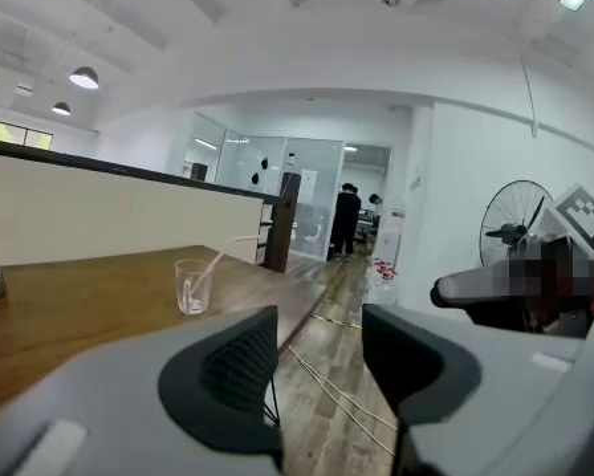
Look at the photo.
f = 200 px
Prompt: Measure how far the point at (348, 361) and the point at (273, 167) are from each other. (in feet)
Response: About 12.4 feet

Prompt: Estimate depth: the point at (273, 142). (in feet)
Response: About 13.3 feet

Prompt: I want the one farther from the camera, the point at (499, 159) or the point at (273, 167).
Response: The point at (273, 167)

Prompt: Report the depth value at the point at (245, 155). (in feet)
Response: About 14.2 feet

Prompt: Can you measure the point at (301, 192) to the point at (438, 76)? (in feet)
Response: About 10.0 feet

Prompt: Which is at less depth: the point at (438, 76) or the point at (301, 192)?
Response: The point at (438, 76)

